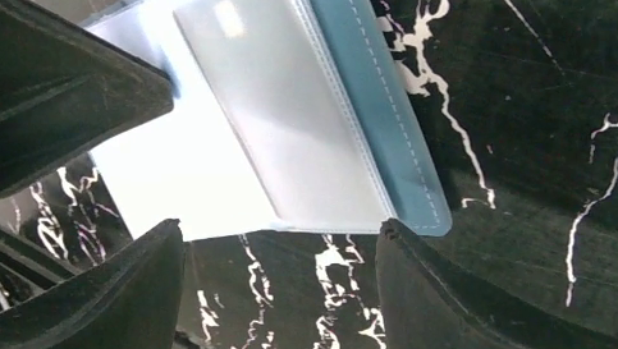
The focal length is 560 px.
Q: camera to pixel 280,216 distance pls
Tell me briefly.
A: 0.209 m.
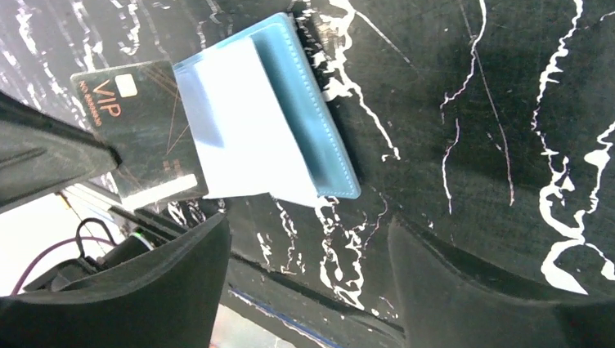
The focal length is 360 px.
Q: camera to pixel 457,176 distance pls
Tell me briefly.
A: 0.167 m.
